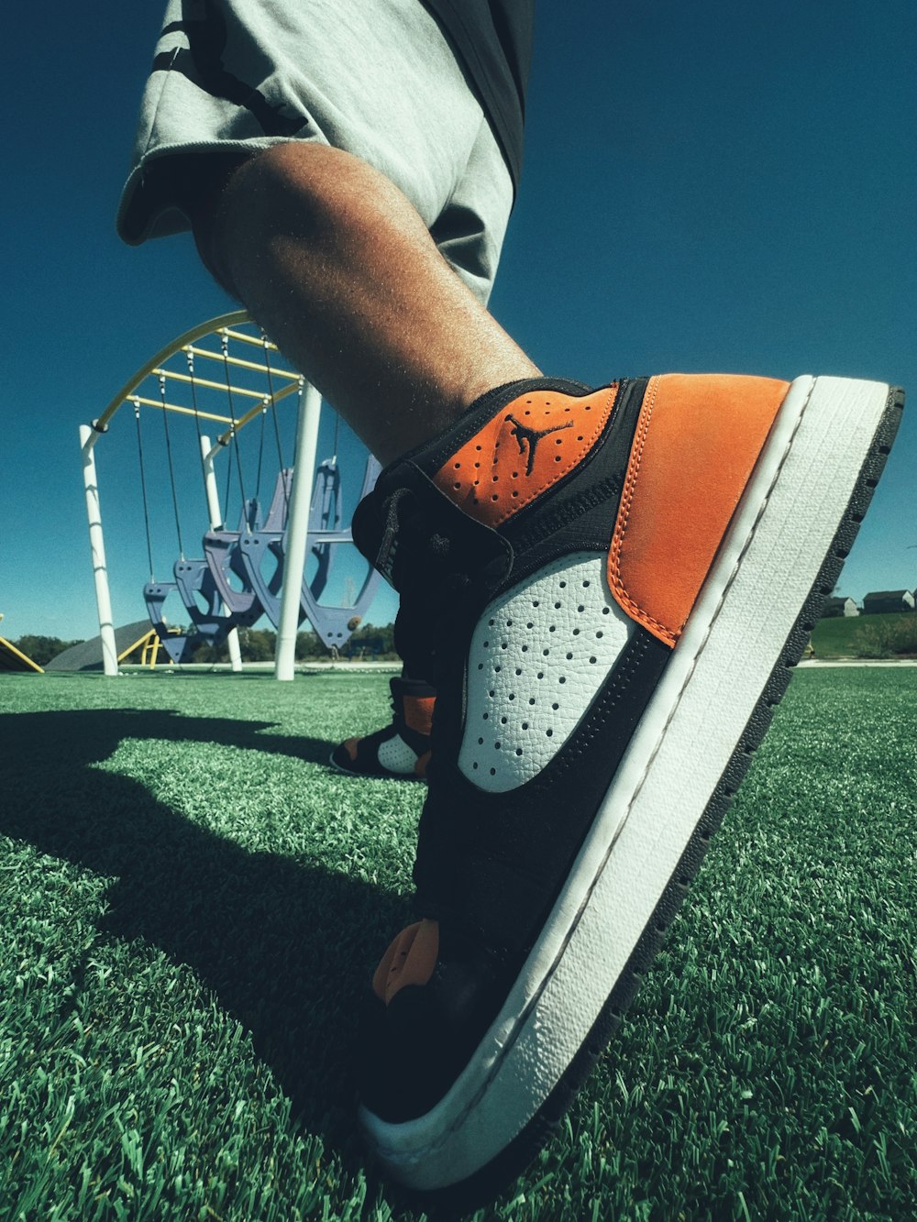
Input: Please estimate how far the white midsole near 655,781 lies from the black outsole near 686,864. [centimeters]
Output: 2.6
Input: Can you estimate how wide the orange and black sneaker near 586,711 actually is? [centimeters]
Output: 12.8
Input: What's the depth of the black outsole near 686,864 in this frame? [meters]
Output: 0.226
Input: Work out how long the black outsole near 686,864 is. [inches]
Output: 10.7
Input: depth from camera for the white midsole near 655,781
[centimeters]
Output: 23.7
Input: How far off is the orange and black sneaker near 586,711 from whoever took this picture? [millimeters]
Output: 253
